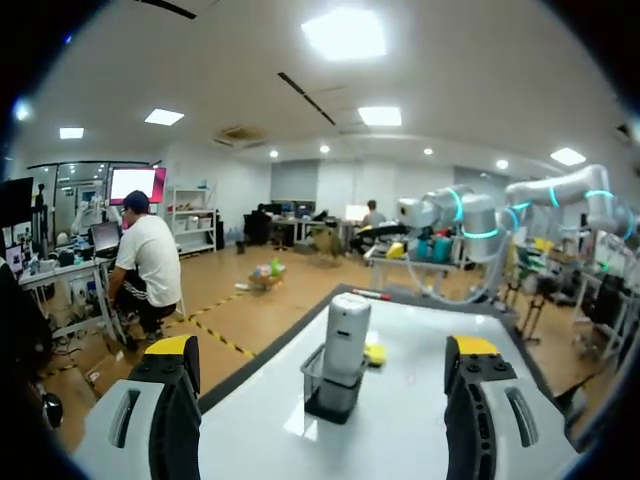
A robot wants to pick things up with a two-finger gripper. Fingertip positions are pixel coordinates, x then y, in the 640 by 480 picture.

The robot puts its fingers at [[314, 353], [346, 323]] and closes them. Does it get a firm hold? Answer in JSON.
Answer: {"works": false, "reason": "finger_hits_object"}

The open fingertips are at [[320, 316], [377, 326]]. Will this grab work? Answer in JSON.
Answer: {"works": true}

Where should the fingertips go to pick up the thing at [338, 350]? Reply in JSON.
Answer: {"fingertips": [[323, 315], [377, 328]]}

